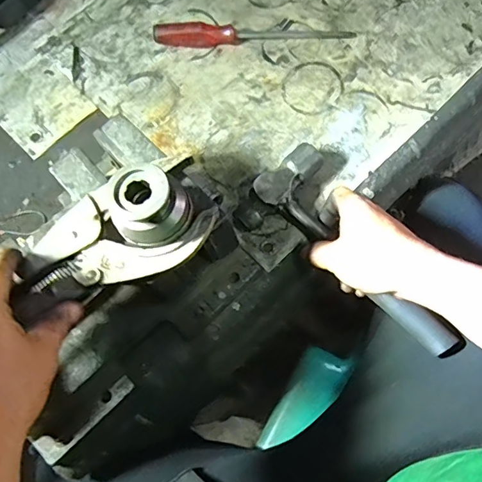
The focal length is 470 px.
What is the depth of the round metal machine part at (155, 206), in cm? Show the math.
Opposite edges: (108, 208), (192, 207)
True span across the line of sight ≈ 6.3 cm
Apparent span = √((192 - 108)² + (208 - 207)²) = 84 px
Distance from the camera = focal length × true span / apparent span = 470 × 6.3 / 84 = 35.2 cm
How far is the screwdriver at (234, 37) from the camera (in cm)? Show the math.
Opposite edges: (152, 34), (355, 34)
True span across the line of sight ≈ 23.2 cm
Apparent span = 355 - 152 = 203 px
Distance from the camera = focal length × true span / apparent span = 470 × 23.2 / 203 = 53.7 cm
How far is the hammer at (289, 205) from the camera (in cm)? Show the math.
Opposite edges: (279, 165), (463, 349)
True span across the line of sight ≈ 25.4 cm
Apparent span = √((463 - 279)² + (349 - 165)²) = 260 px
Distance from the camera = focal length × true span / apparent span = 470 × 25.4 / 260 = 45.9 cm
